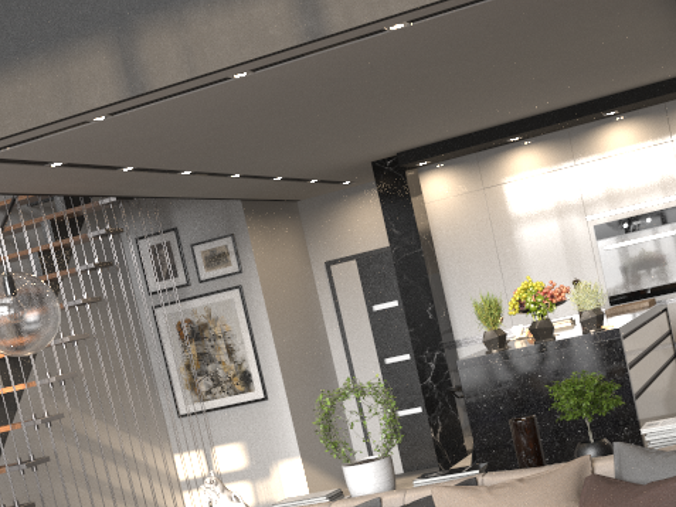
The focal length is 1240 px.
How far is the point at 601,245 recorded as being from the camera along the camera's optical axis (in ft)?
31.3

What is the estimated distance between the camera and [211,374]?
417 inches

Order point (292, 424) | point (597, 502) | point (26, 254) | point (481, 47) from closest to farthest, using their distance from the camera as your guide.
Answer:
1. point (597, 502)
2. point (481, 47)
3. point (26, 254)
4. point (292, 424)

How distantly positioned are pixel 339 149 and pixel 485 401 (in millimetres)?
2660

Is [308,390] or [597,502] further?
[308,390]

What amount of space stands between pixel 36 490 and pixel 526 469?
526 centimetres

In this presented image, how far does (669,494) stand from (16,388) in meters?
4.74

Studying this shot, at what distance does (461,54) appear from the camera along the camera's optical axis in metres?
6.27

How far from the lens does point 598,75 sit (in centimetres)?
799

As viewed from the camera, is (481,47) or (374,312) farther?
(374,312)

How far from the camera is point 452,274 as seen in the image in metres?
9.96

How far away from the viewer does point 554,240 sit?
31.7ft

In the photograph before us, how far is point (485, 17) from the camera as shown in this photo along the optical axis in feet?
18.2

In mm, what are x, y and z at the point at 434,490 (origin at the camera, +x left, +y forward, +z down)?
(-354, 4489, 871)

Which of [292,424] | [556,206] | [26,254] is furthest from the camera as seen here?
[292,424]

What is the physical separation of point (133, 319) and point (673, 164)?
4.64 metres

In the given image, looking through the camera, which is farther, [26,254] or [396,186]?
[396,186]

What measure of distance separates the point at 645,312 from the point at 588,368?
3.72 feet

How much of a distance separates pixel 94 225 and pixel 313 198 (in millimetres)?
2080

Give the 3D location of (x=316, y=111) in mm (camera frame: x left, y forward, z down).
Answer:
(112, 6969, -766)

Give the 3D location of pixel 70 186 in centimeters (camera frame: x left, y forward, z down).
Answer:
(161, 767, -39)

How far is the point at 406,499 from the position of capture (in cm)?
471

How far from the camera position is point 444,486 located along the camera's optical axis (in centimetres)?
449
